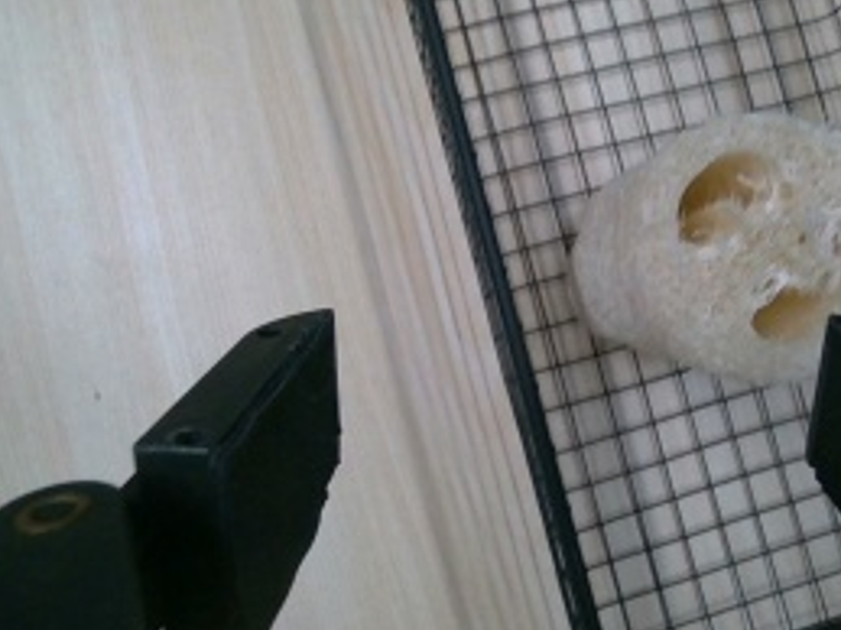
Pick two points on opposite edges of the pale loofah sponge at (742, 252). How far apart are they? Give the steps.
Physical size ~ 5.8 cm
Endpoints: (707, 367), (785, 115)
Size in pixels = sqrt((785 - 707)**2 + (367 - 115)**2) = 264 px
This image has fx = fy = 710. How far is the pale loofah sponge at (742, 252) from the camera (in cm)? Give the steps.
Distance from the camera = focal length * physical size / size in pixels = 710 * 5.8 / 264 = 15.6 cm
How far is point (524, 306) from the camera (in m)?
0.23
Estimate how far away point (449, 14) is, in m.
0.24
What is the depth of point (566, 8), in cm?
24.1
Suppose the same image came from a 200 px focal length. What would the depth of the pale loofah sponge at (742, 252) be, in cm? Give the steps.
Distance from the camera = focal length * physical size / size in pixels = 200 * 5.8 / 264 = 4.4 cm
